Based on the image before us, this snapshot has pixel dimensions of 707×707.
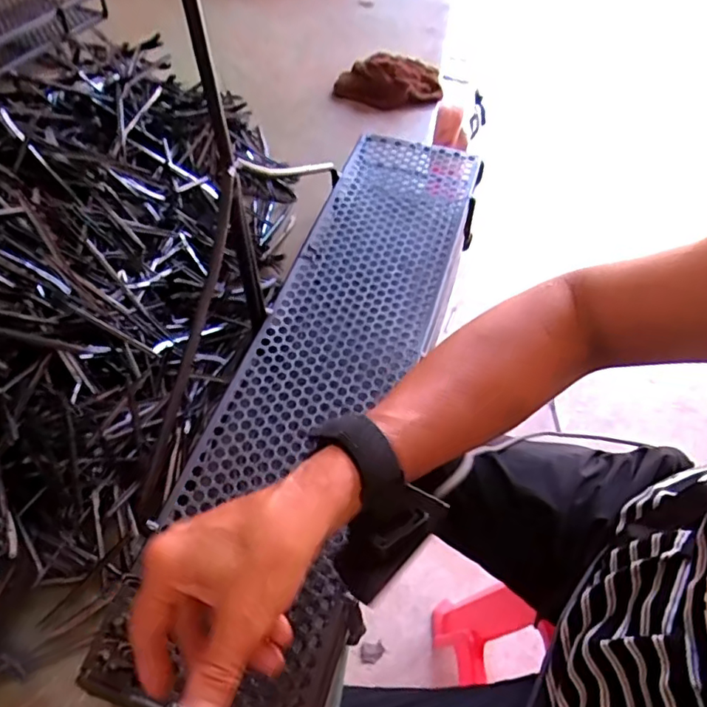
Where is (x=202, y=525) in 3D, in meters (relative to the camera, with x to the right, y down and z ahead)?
(-0.074, 0.084, 0.272)

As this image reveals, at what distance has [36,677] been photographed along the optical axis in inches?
15.45

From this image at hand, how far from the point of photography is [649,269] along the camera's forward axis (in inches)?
11.99

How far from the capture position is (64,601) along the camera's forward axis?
0.42 meters

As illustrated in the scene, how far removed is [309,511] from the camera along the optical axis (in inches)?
10.64

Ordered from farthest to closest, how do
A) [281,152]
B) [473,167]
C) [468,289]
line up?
[468,289], [281,152], [473,167]

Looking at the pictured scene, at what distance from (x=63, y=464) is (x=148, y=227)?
0.22 m

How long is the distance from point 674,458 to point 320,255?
38.3 cm

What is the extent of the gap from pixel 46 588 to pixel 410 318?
0.36 meters

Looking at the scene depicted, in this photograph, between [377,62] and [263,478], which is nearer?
[263,478]

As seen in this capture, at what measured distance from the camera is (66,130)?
51.2cm

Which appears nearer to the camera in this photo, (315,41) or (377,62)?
(377,62)

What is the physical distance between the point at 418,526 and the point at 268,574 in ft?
0.29

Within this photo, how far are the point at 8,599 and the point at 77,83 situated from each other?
0.46 meters

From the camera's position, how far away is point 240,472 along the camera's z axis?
415 mm

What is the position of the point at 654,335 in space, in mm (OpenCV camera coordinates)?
(169, -10, 321)

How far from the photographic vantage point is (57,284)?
410mm

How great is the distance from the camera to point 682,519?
408 mm

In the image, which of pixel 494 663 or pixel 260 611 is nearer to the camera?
pixel 260 611

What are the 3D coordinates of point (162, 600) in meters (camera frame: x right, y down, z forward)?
(-0.092, 0.119, 0.267)

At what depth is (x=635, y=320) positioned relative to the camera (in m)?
0.32

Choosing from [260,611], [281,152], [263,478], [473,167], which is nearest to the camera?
[260,611]

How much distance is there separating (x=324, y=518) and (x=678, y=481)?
337mm
